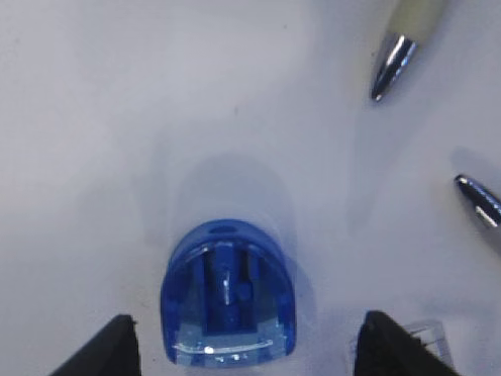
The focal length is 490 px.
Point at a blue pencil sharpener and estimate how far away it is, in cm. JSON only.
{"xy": [226, 290], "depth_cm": 13.1}
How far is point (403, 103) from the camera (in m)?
0.138
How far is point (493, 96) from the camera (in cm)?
13.8
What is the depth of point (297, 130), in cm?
13.8
